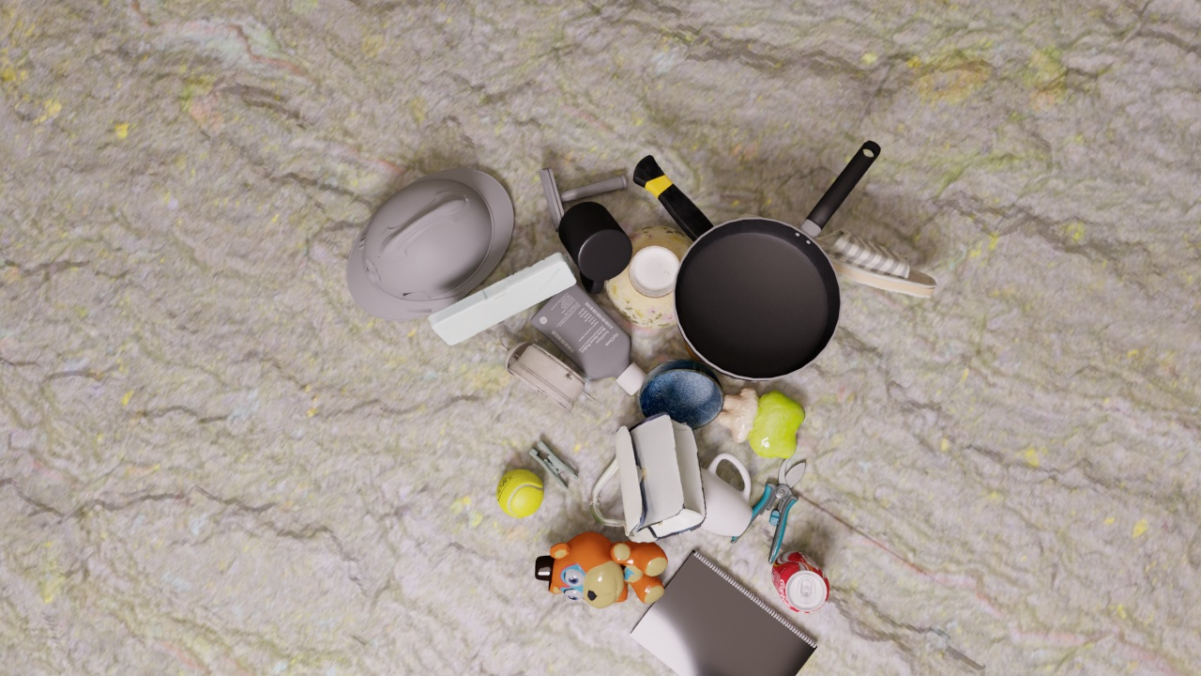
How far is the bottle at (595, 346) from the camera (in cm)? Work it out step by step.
Endpoints: (548, 299), (639, 389)
True size ≈ 17.9 cm
Apparent size = √((639 − 548)² + (389 − 299)²) = 128 px
Focal length ≈ 860 px
Distance = focal length × true size / apparent size = 860 × 17.9 / 128 = 120.3 cm
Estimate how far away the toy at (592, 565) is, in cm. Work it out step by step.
Endpoints: (535, 561), (664, 585)
True size ≈ 17.6 cm
Apparent size = √((664 − 535)² + (585 − 561)²) = 131 px
Distance = focal length × true size / apparent size = 860 × 17.6 / 131 = 115.5 cm
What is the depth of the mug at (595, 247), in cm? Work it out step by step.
Endpoints: (567, 210), (617, 275)
True size ≈ 11.3 cm
Apparent size = √((617 − 567)² + (275 − 210)²) = 82 px
Distance = focal length × true size / apparent size = 860 × 11.3 / 82 = 118.5 cm
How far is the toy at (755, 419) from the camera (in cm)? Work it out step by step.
Endpoints: (716, 418), (804, 417)
True size ≈ 12.1 cm
Apparent size = √((804 − 716)² + (418 − 417)²) = 88 px
Distance = focal length × true size / apparent size = 860 × 12.1 / 88 = 118.2 cm
